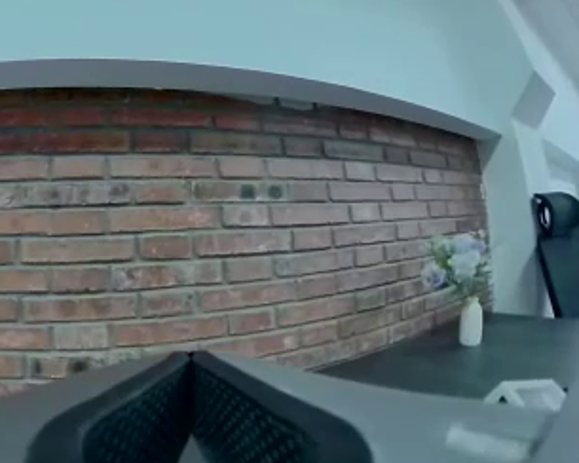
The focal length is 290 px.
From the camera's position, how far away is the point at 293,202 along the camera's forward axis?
0.693 meters

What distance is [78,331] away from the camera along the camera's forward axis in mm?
430

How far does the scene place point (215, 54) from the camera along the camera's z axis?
1.522 feet

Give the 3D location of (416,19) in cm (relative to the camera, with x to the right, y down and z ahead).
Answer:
(48.7, -68.3, 86.8)

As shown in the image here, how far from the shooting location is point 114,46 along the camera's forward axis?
1.188 ft

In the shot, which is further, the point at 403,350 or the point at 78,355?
the point at 403,350

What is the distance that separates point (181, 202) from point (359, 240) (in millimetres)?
477

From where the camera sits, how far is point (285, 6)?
56.3 cm

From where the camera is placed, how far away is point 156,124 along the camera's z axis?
0.524 meters

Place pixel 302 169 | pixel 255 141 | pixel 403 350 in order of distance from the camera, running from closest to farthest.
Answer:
pixel 255 141 → pixel 302 169 → pixel 403 350

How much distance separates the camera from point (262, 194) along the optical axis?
0.651 metres

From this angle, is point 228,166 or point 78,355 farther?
point 228,166

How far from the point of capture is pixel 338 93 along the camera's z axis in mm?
663

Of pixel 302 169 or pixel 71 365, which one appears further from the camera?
pixel 302 169

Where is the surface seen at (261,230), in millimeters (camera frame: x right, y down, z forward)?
(-61, -2, 644)

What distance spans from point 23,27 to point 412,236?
109.3cm

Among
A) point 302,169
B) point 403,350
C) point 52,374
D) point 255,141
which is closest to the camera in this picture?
point 52,374

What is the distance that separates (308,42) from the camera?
1.920 feet

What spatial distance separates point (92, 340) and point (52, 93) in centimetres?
52.1

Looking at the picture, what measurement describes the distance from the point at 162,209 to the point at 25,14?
470mm

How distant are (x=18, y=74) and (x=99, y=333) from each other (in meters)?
0.524

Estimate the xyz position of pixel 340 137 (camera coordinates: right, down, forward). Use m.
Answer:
(0.147, -0.250, 0.790)

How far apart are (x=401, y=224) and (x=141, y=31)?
0.834 m
